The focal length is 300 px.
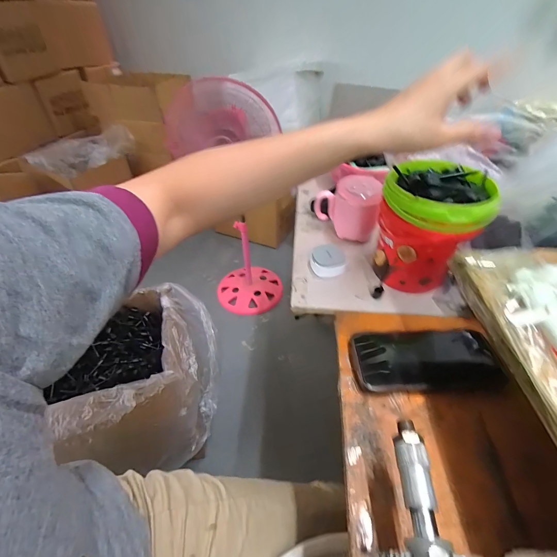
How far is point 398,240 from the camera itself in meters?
0.399

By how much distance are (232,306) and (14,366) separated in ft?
3.911

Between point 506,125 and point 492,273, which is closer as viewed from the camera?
point 492,273

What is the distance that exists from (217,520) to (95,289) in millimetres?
340

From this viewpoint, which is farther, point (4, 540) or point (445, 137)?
point (445, 137)

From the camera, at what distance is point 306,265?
492mm

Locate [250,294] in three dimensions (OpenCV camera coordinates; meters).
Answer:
(-0.123, 0.072, 1.354)

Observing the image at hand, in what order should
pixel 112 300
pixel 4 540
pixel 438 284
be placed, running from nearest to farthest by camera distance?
pixel 4 540 < pixel 112 300 < pixel 438 284

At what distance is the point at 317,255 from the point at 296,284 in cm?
6.1

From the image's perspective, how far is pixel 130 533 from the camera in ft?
1.009

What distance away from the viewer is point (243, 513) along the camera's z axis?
1.316 feet

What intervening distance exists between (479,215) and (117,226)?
36.7 centimetres

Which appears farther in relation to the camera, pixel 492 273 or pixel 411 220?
pixel 411 220

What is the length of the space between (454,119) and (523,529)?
0.376 meters

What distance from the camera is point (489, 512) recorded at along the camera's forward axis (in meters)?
0.261

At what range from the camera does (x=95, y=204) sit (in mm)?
216

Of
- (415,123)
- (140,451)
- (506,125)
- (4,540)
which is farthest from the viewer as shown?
(140,451)

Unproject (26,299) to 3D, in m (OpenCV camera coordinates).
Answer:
(-0.141, 0.012, 0.169)

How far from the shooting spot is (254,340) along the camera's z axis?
4.153ft

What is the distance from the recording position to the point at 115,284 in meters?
0.219

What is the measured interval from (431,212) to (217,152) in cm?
24.9

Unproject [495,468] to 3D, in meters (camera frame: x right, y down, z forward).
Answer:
(0.206, 0.180, 0.288)

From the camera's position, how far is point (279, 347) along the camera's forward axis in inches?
48.26
